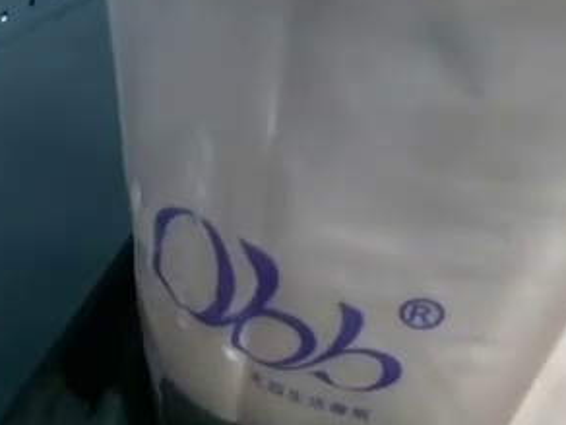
i need the depth for the spot at pixel column 90, row 8
Measure in metres.
Answer:
0.428 m.
Q: distance between the spot at pixel column 90, row 8 and the spot at pixel column 384, row 241? Measure in metres.
Answer:
0.421 m.
Could you work out the distance between the spot at pixel column 99, row 61 and the spot at pixel column 94, row 39? Measure in metres.
Answer:
0.026 m.
I'd like the distance from the camera to the spot at pixel column 99, row 61. Measure in metres.
Answer:
0.381 m.
How far back is the spot at pixel column 94, row 39 relative to the spot at pixel column 384, row 241, as seen by the camera? Measure in metres.
Answer:
0.346 m.
Guess how far the spot at pixel column 72, row 113 is from the lens. Measure in metres.
Answer:
0.338 m.
Of the two, the spot at pixel column 4, row 330 and the spot at pixel column 37, row 78, which one is farther back?
Answer:
The spot at pixel column 37, row 78.
